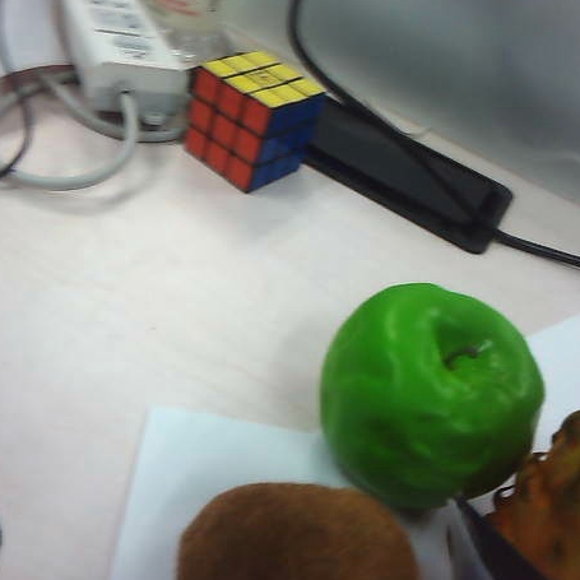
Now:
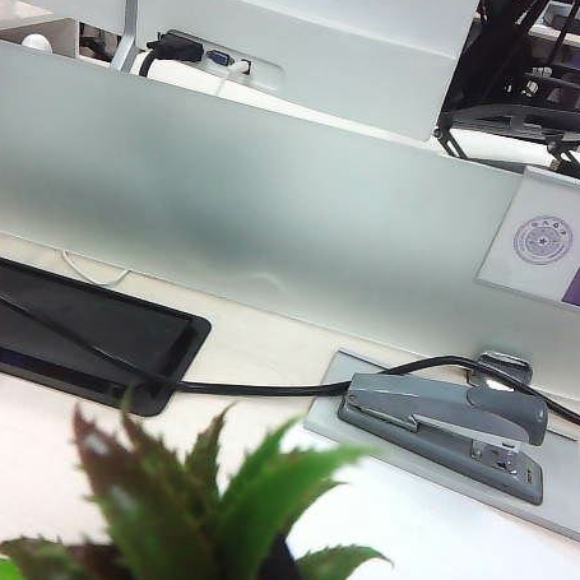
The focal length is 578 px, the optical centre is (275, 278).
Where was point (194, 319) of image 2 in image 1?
[496, 184]
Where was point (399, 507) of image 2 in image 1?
out of view
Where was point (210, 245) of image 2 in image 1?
[526, 115]
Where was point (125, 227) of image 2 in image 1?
[438, 82]
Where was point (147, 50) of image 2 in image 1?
out of view
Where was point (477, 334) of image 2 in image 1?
out of view
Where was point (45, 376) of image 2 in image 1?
[378, 194]
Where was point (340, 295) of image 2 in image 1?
out of view
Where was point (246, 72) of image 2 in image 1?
out of view
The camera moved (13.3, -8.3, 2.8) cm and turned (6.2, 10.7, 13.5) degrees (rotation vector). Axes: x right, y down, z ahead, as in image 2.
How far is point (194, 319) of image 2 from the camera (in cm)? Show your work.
Match in image 1: (496, 184)
Lens distortion: small
Corrected for the turn = (496, 184) rotated by (-6.2, -10.7, -13.5) degrees = (359, 216)
Shift in x = 359 − 194 = 165 px
Pixels from centre = 359 − 275 = 84 px
Depth = (focal length × move right − pixels from centre × move ahead) ÷ shift = (578 × 13.3 − 84 × 2.8) ÷ 165 = (7687.4 − 235.2) ÷ 165 = 7452.2 ÷ 165 = 45.2 cm
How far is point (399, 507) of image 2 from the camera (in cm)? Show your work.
Match in image 1: out of view, so can't triangulate
Depth by eye ≈ 34.0 cm
